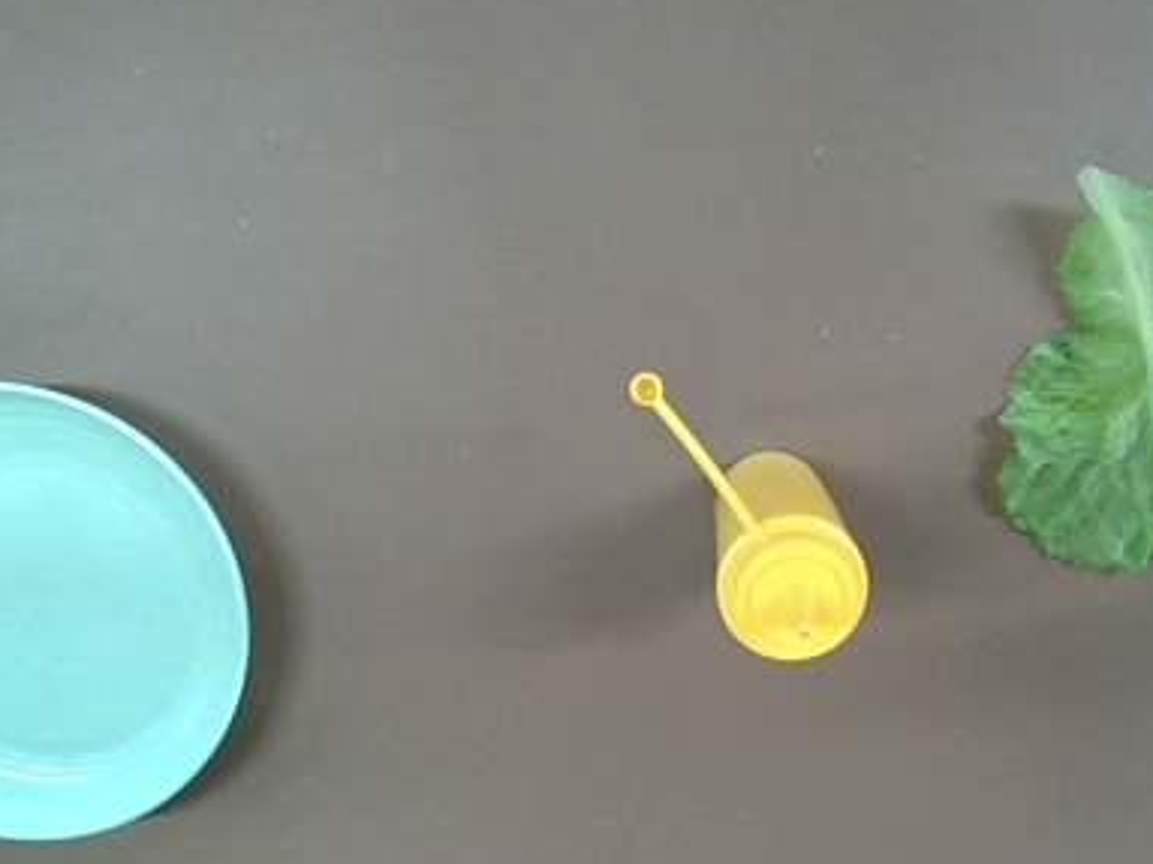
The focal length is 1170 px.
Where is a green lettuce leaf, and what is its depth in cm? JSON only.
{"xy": [1130, 419], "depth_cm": 47.4}
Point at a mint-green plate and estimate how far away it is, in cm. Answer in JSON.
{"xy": [13, 630], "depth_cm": 50.5}
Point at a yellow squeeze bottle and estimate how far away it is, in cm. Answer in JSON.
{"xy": [790, 570], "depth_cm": 35.6}
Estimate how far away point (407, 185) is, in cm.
47.3
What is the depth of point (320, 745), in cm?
52.1
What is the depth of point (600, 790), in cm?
52.6
